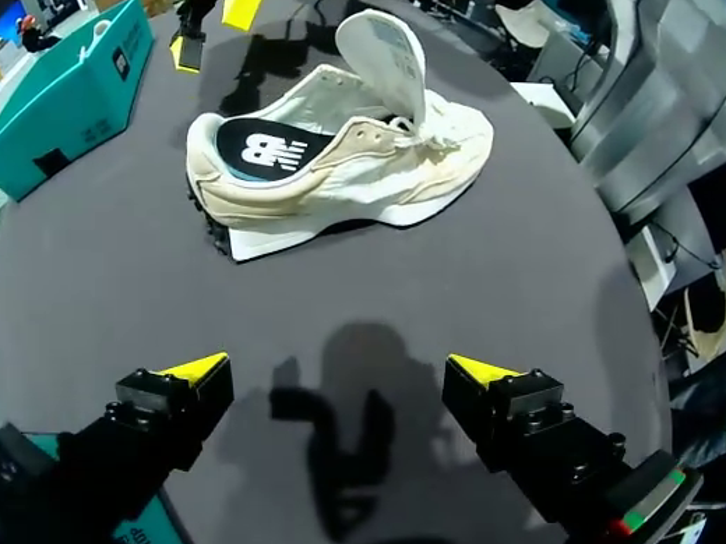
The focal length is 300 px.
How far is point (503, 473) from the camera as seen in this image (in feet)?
0.660

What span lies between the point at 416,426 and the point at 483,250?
172mm

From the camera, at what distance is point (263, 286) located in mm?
241

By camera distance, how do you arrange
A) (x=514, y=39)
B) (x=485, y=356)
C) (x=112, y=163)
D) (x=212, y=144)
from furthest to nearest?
(x=514, y=39)
(x=112, y=163)
(x=485, y=356)
(x=212, y=144)

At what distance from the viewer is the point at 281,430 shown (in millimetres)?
204

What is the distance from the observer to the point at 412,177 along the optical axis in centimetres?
22.5

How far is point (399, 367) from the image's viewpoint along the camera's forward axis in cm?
23.0

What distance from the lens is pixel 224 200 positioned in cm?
18.3

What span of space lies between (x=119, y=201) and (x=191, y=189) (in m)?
0.173

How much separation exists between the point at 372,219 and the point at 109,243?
0.290m

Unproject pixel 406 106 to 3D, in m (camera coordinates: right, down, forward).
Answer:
(0.035, -0.125, 0.199)

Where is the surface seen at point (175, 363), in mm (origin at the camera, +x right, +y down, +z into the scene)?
(-161, 82, 210)

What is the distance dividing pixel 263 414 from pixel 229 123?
22.3cm

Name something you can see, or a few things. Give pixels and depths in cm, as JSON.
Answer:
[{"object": "shoe", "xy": [335, 158], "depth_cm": 17.6}]

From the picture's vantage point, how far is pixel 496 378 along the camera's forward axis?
0.080 metres

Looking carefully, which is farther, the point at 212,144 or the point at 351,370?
the point at 351,370

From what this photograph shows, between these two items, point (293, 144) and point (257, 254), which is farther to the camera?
point (257, 254)

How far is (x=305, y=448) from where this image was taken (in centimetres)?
20.1
